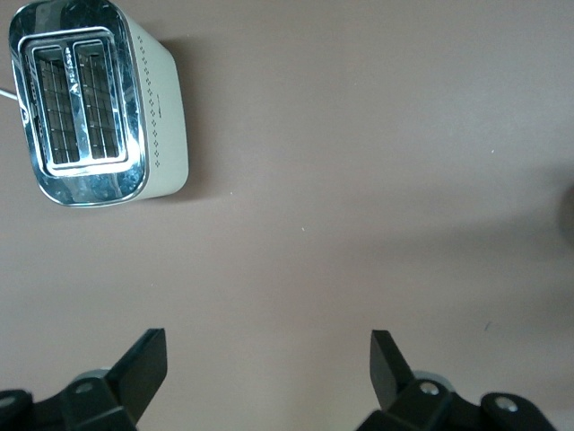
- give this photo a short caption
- white and chrome toaster seen from above
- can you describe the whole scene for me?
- a white two-slot toaster with a shiny metal top sits in the upper left on a plain greyish surface. the two black fingers of a gripper poke in from the bottom left and bottom right. the rest of the surface is mostly empty, with some soft shadows and a dark patch at the right edge.
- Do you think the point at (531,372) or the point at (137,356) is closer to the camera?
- The point at (137,356).
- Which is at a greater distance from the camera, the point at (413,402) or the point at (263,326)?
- The point at (263,326).
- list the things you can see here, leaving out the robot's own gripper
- a toaster, part of its cord, a greyish surface
